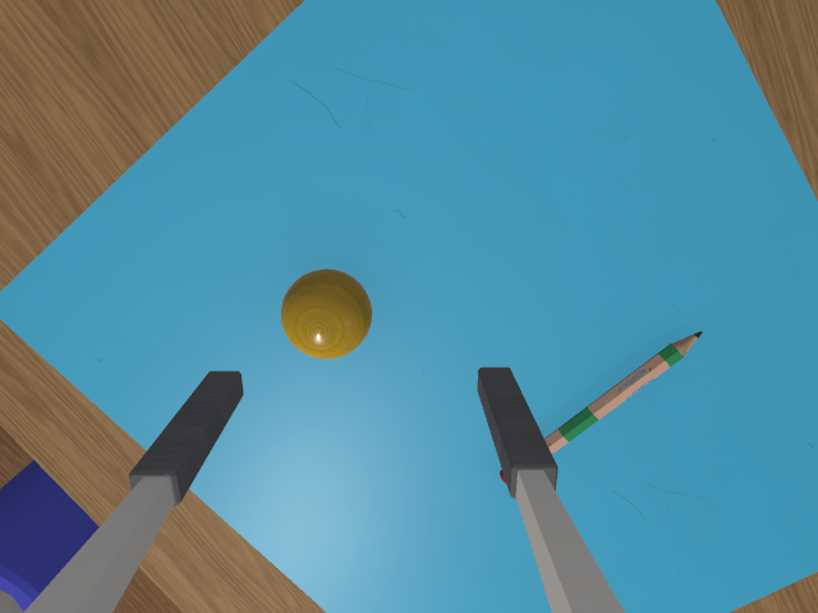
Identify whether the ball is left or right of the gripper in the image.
Left
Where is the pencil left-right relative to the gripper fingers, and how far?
118 millimetres to the right
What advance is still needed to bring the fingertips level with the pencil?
98 millimetres
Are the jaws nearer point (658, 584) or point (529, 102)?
Point (529, 102)
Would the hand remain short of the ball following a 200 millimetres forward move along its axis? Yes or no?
No
